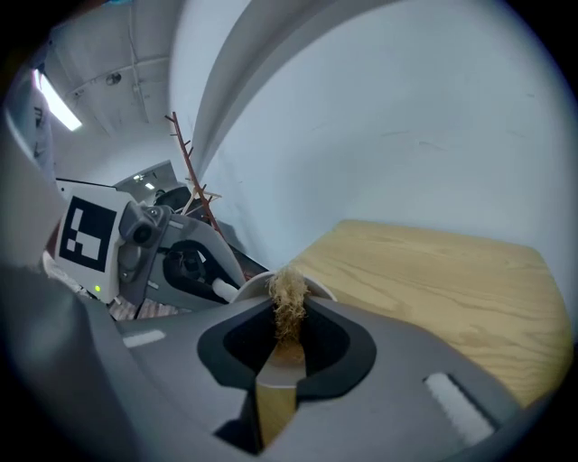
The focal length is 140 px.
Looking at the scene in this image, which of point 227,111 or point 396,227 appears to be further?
point 227,111

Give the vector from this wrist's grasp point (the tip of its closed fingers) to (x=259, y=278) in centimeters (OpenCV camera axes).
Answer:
(-2.1, -0.9, 0.9)

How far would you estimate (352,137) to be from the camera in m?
0.299

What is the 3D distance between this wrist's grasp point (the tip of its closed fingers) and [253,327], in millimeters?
42

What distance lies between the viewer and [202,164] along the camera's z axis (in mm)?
1335

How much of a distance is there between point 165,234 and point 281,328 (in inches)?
5.38

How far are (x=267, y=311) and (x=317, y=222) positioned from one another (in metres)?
0.489

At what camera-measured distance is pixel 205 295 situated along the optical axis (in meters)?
0.118

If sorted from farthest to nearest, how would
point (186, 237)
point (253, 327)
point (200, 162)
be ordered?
point (200, 162) > point (186, 237) > point (253, 327)

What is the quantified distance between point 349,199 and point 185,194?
113.5cm

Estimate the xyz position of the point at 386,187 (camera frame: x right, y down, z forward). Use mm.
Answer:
(245, -107, 304)

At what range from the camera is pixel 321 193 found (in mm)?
467

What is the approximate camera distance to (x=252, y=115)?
49.2 centimetres

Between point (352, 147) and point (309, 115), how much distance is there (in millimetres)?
168

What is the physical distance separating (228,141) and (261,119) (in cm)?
39.7

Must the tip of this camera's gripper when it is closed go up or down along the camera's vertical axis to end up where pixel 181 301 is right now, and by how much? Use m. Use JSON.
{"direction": "down", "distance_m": 0.021}

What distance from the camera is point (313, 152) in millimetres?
402

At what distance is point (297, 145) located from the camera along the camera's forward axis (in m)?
0.432

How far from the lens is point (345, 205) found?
420 millimetres

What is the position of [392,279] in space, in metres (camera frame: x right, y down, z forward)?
(0.178, 0.089, 0.200)

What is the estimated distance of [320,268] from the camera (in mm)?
285

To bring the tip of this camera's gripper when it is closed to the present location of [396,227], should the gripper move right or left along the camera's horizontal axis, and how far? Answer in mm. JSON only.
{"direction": "right", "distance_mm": 291}

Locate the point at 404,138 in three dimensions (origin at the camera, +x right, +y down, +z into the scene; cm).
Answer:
(24.9, -20.0, 21.7)

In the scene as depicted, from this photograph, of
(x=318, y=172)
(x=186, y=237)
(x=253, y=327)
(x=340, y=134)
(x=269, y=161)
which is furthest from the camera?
(x=269, y=161)

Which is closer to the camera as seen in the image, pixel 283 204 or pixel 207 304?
pixel 207 304

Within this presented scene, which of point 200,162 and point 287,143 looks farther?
point 200,162

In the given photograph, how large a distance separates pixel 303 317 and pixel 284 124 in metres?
0.549
